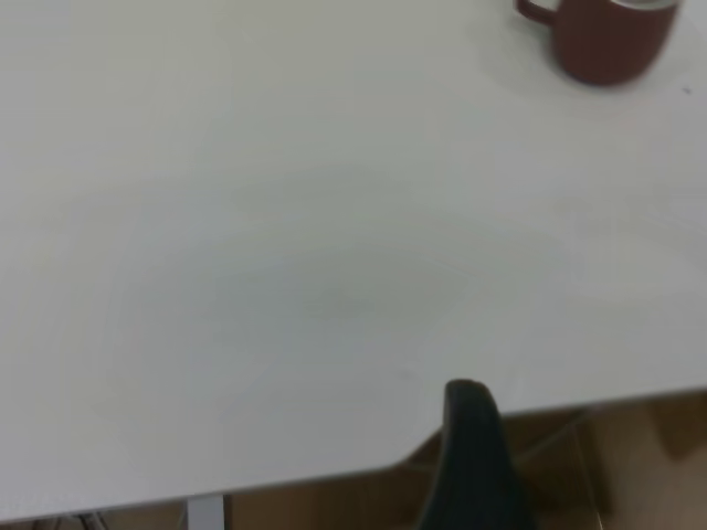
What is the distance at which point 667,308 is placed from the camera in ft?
1.63

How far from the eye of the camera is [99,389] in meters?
0.47

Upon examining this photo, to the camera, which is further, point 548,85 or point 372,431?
point 548,85

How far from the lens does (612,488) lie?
1314mm

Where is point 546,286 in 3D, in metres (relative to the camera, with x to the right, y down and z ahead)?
(0.137, 0.010, 0.504)

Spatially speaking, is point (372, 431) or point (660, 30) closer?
point (372, 431)

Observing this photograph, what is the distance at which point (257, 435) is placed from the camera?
1.504ft

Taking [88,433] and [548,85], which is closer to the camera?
[88,433]

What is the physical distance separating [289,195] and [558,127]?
22.9cm

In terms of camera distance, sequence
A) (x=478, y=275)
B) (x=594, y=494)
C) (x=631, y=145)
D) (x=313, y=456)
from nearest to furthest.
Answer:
(x=313, y=456) < (x=478, y=275) < (x=631, y=145) < (x=594, y=494)

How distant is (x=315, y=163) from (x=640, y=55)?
271 millimetres

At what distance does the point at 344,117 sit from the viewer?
565 millimetres

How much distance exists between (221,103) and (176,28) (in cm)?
9.3

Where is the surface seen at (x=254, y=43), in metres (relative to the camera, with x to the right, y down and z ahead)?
(-0.093, -0.201, 0.595)

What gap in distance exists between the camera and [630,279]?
0.51m

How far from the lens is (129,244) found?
515 millimetres

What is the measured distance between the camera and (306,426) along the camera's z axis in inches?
18.15

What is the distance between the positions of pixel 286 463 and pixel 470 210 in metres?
0.23

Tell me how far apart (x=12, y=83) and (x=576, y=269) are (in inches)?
19.11

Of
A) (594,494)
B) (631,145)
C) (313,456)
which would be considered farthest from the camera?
(594,494)

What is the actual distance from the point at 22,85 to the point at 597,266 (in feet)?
1.61

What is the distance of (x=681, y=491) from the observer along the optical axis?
4.303ft

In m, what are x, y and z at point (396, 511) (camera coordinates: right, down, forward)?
(0.062, 0.427, 1.215)
